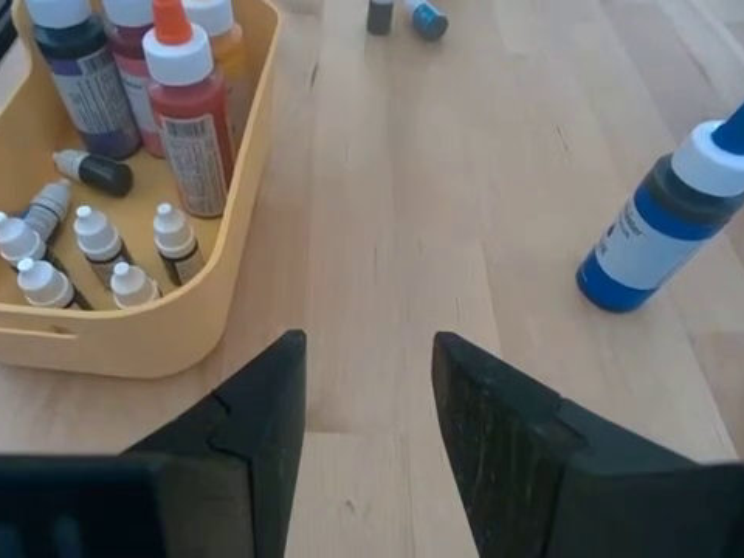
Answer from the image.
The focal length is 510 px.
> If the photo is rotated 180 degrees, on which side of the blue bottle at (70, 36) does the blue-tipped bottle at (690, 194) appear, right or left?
left
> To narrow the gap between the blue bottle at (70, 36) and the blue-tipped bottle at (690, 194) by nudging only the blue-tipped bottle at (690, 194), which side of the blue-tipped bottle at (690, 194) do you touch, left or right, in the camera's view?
right
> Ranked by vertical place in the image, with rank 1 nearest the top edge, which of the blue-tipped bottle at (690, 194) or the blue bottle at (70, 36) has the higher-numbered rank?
the blue-tipped bottle
